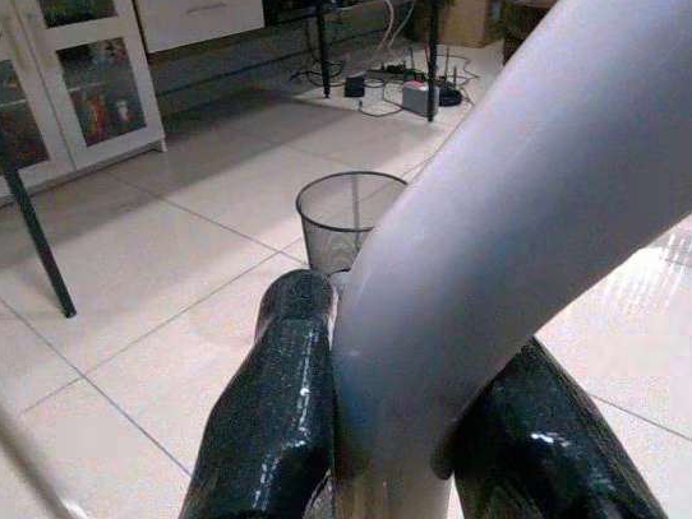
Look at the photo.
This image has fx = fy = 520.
- In terms of distance from the camera, does pixel (155, 336) exceed pixel (665, 84)? Return a boolean.
- true
- From the camera, how far is pixel (347, 241)? Tell me briefly.
- It's about 91.8 centimetres away.
- Pixel (665, 84) and pixel (155, 336): distance? Tell me briefly.
- About 105.1 centimetres apart.
- Which is closer to where the photo was taken from, pixel (656, 153) or pixel (37, 334)? Tell me briefly.
- The closer one is pixel (656, 153).
